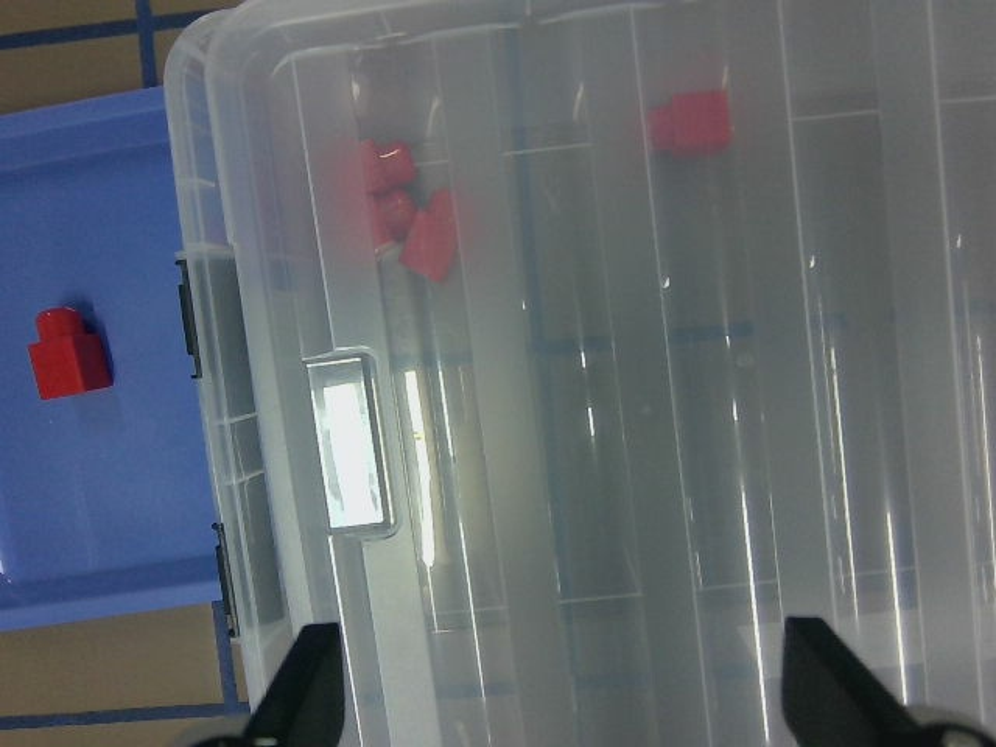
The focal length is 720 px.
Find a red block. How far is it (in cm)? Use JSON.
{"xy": [70, 352], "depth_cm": 46.6}
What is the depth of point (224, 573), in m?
0.31
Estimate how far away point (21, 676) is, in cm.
51.1
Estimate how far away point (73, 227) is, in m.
0.48
